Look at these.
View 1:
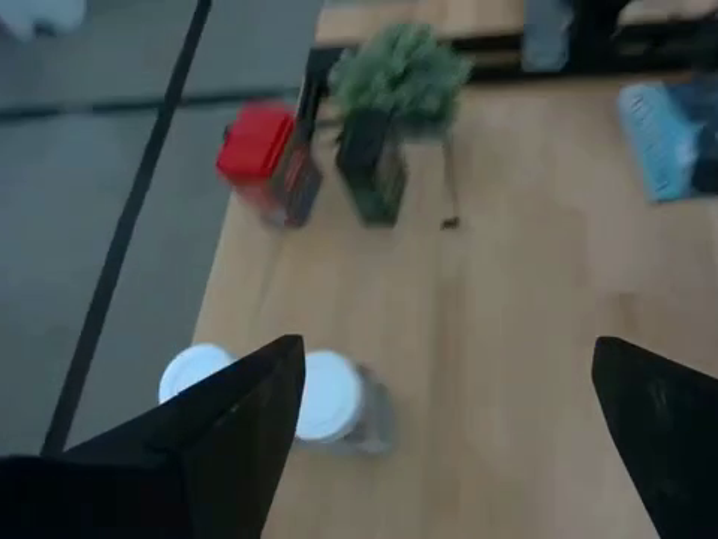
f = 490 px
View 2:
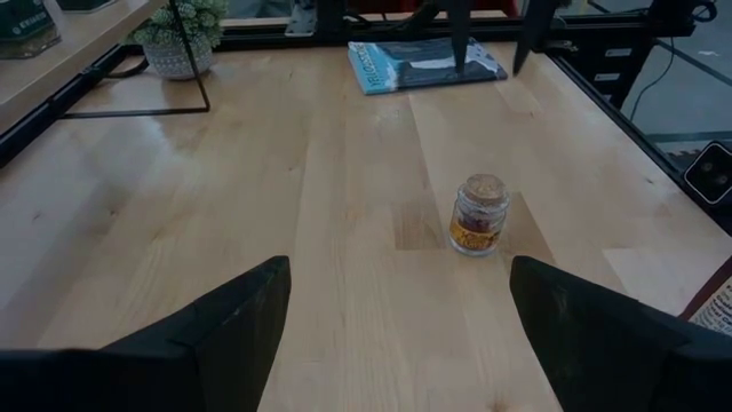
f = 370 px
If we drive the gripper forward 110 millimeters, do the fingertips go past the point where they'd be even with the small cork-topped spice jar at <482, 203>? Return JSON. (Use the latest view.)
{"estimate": false}
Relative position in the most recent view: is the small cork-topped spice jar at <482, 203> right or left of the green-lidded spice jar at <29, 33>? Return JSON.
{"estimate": "right"}
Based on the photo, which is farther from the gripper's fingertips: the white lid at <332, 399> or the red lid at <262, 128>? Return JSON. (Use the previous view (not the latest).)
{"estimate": "red lid"}
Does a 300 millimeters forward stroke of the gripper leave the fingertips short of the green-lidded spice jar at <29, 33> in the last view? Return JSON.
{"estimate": false}
